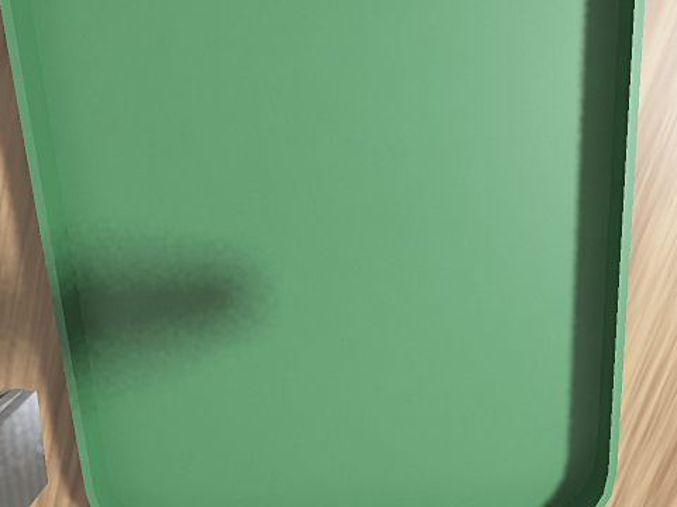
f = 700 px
the tray near [336, 244] camera range:
20.7 cm.
the spot at pixel [239, 442] vs the spot at pixel [306, 57] closest:
The spot at pixel [306, 57].
direct distance the spot at pixel [239, 442]–the tray near [336, 244]:
7.3 cm.
the spot at pixel [267, 157] → the spot at pixel [429, 316] length:
6.8 cm.
